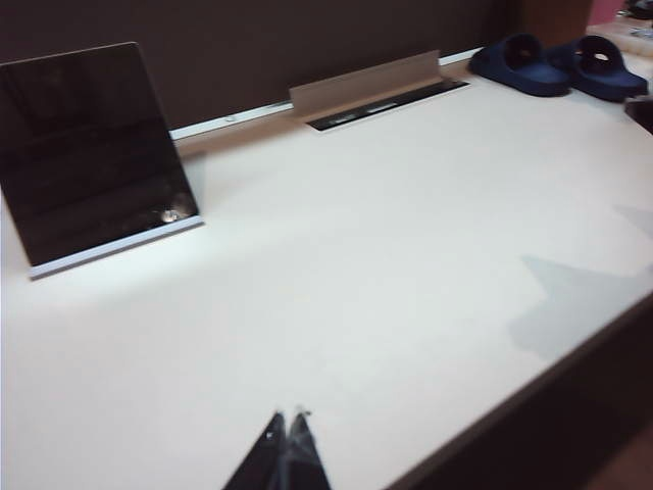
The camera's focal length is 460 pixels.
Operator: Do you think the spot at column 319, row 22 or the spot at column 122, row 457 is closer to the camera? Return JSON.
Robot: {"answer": "spot at column 122, row 457"}
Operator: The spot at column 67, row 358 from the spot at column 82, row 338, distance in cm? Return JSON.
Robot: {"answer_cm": 2.4}
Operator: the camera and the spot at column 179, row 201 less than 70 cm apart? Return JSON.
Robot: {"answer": true}
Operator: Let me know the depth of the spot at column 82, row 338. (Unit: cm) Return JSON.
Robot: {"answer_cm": 42.3}
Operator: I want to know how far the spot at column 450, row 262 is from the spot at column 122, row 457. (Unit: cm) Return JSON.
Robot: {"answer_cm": 33.5}
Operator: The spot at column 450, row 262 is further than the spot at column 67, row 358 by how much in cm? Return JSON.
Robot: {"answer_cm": 7.3}
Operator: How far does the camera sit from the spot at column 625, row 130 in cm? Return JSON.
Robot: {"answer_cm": 71.2}
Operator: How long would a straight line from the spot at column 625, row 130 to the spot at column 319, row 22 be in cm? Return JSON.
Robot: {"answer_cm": 53.3}
